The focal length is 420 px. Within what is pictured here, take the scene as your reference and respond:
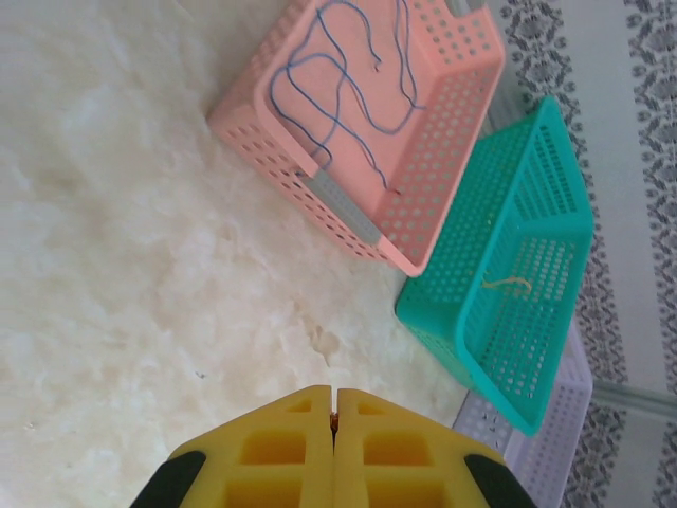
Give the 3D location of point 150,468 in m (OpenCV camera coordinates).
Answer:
(-0.128, 0.149, 0.291)

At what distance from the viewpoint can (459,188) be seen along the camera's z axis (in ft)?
1.698

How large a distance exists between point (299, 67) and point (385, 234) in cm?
17.2

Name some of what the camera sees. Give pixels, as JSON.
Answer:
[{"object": "blue cable", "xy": [334, 101]}, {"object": "yellowish cable", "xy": [514, 279]}]

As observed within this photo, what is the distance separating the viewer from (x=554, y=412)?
74.5 centimetres

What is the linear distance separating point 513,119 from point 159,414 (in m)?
0.616

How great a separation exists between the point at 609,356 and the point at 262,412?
3.175ft

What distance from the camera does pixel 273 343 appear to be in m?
0.361

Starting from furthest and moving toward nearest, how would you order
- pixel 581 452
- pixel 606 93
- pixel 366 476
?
pixel 581 452 > pixel 606 93 > pixel 366 476

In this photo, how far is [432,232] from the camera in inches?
14.92

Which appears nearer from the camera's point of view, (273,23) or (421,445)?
(421,445)

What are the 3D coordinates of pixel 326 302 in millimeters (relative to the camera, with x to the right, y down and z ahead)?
(-5, 43, 401)

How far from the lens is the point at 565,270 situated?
1.983 ft

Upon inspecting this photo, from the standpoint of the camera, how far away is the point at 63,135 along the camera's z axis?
0.816 ft

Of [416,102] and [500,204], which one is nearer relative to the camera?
[500,204]

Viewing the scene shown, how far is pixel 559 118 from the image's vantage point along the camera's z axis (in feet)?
1.654

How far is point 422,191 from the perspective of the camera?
0.416m

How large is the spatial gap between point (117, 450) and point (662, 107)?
0.683 m
